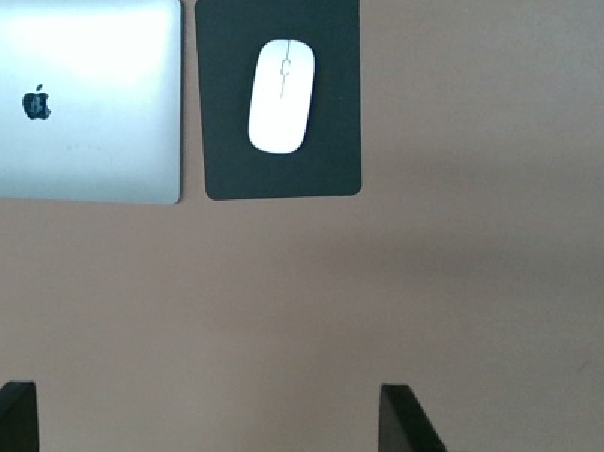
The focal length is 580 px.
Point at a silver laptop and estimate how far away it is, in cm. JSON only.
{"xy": [35, 95], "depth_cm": 60.3}
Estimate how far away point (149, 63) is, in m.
0.591
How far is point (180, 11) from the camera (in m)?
0.582
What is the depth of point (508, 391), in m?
0.648
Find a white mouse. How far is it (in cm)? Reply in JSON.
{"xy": [281, 98], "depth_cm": 58.2}
